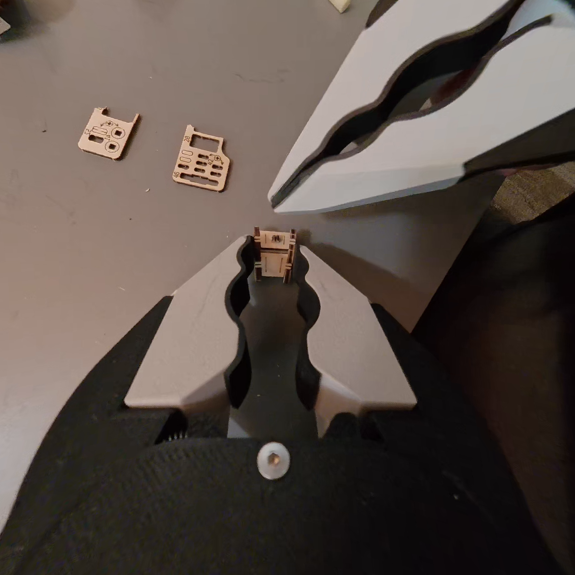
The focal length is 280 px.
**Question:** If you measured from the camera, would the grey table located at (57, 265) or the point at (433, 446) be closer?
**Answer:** The point at (433, 446) sits closer.

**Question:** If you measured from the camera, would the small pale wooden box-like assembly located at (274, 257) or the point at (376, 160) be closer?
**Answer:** The point at (376, 160) sits closer.

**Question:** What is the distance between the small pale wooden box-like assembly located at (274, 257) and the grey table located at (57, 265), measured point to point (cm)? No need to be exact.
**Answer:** Estimated: 11 centimetres.

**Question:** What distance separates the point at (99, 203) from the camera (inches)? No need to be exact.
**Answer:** Roughly 5 inches.

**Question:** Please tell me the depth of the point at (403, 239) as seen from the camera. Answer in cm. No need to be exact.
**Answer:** 17 centimetres or so.

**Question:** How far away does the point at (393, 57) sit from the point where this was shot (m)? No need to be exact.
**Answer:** About 0.08 metres from the camera.

